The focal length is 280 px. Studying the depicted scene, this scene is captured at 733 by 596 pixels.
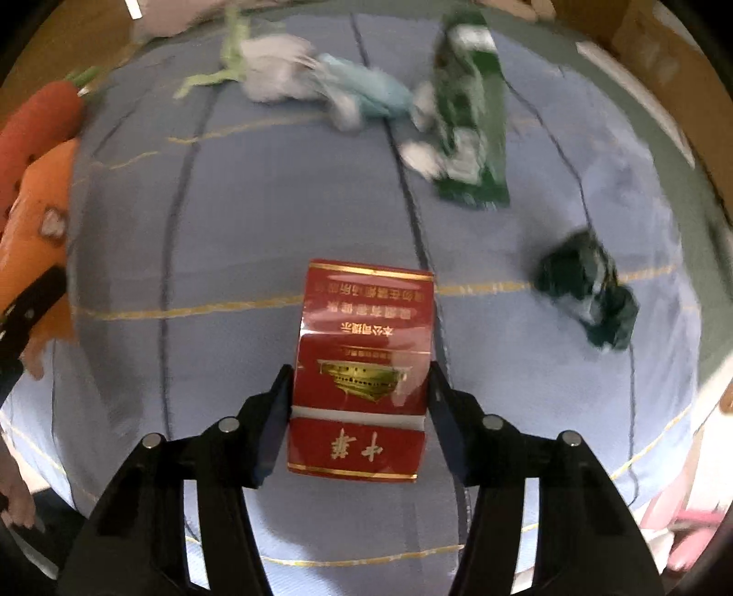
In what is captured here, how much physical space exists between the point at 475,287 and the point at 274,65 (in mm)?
213

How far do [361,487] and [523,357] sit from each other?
10.9cm

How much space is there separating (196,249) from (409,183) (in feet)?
0.451

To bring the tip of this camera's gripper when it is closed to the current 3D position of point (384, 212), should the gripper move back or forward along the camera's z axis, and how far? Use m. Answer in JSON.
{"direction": "forward", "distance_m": 0.028}

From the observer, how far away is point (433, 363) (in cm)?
11.2

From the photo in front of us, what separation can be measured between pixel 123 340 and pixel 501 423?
0.204 m

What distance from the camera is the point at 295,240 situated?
151mm

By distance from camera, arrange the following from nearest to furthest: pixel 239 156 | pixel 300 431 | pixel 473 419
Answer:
pixel 473 419 → pixel 300 431 → pixel 239 156

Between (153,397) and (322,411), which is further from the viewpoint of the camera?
(153,397)

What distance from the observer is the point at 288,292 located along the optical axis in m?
0.143

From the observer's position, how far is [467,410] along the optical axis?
0.082 m

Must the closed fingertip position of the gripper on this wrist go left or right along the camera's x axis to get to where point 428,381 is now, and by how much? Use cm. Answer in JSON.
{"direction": "right", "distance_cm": 2.5}

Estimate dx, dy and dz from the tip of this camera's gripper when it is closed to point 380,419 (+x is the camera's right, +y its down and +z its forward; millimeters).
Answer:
(6, 10, -27)

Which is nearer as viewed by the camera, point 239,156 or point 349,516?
point 349,516

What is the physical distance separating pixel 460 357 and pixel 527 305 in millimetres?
53

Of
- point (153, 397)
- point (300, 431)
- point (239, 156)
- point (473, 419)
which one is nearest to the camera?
point (473, 419)

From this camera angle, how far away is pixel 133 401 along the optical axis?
0.120 m

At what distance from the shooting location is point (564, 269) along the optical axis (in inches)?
4.39

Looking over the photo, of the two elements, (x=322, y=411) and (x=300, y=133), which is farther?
(x=300, y=133)

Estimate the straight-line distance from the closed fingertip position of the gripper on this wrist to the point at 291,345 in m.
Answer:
0.039

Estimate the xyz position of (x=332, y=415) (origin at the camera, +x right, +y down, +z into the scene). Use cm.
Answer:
(-1.2, 4.5, 10.2)

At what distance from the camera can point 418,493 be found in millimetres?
114

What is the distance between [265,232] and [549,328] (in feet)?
0.575

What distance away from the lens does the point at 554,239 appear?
6.19 inches

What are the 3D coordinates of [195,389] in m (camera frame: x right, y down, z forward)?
(-0.089, 0.049, 0.126)

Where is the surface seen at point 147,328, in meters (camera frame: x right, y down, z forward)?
(-0.130, 0.019, 0.134)

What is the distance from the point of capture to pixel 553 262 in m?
0.116
